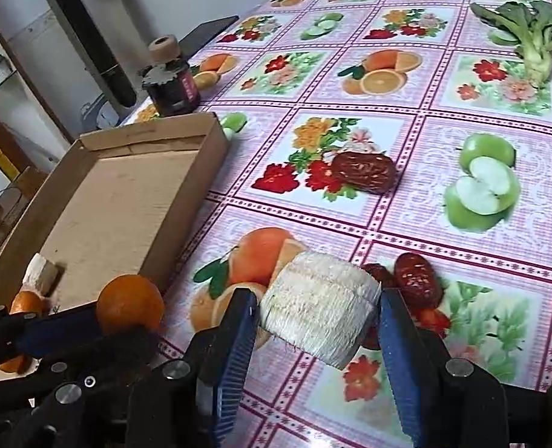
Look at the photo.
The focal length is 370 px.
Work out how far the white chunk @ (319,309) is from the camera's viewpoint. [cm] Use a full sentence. From the viewpoint of this photo, the white chunk @ (319,309) is 10.6 cm away.
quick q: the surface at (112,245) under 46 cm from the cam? Yes
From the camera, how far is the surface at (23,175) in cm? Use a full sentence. The surface at (23,175) has a depth from the camera of 174.0 cm.
